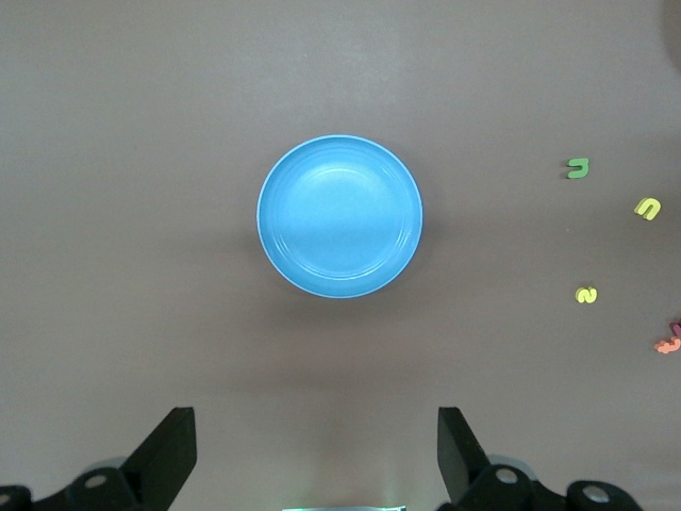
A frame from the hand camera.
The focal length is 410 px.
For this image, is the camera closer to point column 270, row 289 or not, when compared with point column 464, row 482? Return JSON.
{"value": false}
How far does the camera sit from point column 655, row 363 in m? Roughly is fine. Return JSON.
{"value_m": 0.58}
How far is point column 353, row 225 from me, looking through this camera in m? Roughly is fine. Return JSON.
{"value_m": 0.51}
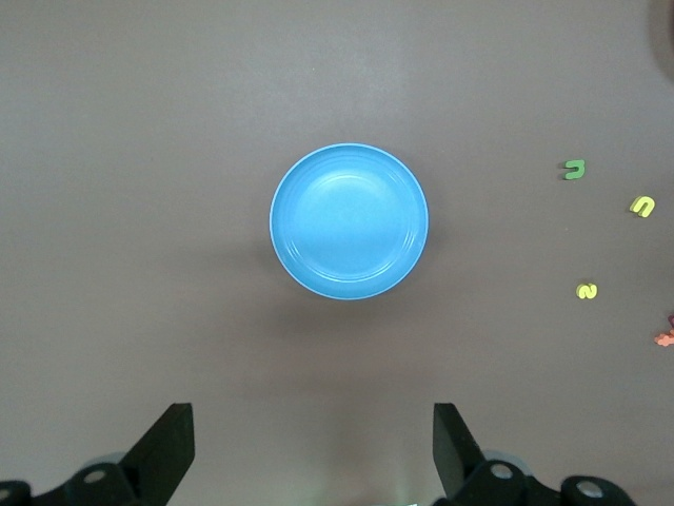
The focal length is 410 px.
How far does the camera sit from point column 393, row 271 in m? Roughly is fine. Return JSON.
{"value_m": 0.53}
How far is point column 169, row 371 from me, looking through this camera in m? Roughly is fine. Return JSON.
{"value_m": 0.58}
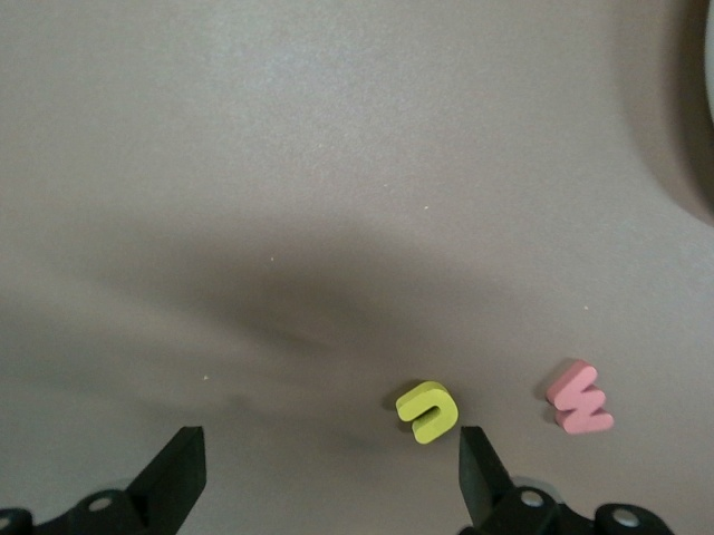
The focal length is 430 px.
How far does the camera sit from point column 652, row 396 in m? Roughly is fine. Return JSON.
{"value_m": 0.21}
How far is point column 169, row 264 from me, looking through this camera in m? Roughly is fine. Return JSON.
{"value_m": 0.18}
